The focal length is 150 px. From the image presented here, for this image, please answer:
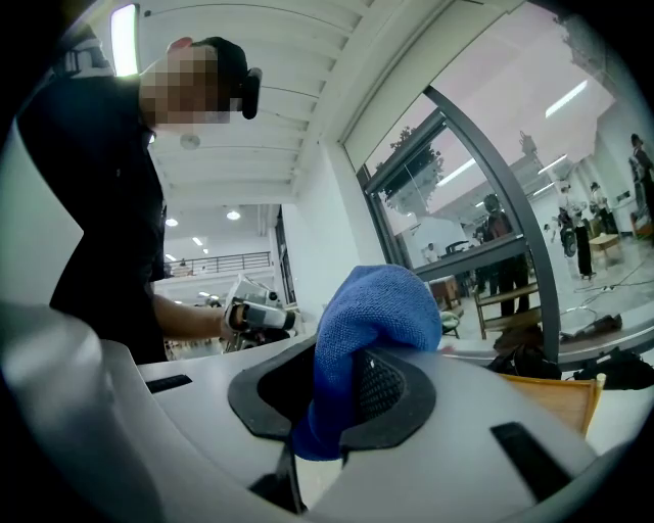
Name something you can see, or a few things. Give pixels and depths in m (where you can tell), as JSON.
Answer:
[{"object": "blue cloth", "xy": [373, 307], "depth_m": 0.075}, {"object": "table", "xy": [547, 393]}]

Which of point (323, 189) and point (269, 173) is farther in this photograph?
point (269, 173)

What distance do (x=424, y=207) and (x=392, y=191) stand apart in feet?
1.013

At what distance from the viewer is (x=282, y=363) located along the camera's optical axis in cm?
6.6

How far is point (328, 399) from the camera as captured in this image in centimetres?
7.9

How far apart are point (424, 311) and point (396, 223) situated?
1.183 metres

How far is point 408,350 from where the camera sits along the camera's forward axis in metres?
0.070

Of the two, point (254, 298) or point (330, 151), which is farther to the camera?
point (330, 151)

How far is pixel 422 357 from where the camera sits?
0.061 meters

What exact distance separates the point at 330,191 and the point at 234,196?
1562 millimetres

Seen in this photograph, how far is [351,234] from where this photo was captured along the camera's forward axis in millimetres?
1148

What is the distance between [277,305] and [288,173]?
7.832ft

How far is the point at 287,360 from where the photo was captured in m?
0.069

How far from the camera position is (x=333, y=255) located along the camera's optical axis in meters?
1.429

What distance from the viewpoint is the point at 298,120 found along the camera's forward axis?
137.0cm

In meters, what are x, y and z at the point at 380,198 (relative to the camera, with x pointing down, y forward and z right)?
(-0.527, 1.229, 0.399)

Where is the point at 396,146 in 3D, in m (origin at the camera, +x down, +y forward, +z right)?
(-0.825, 0.920, 0.457)

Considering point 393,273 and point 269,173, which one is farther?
point 269,173
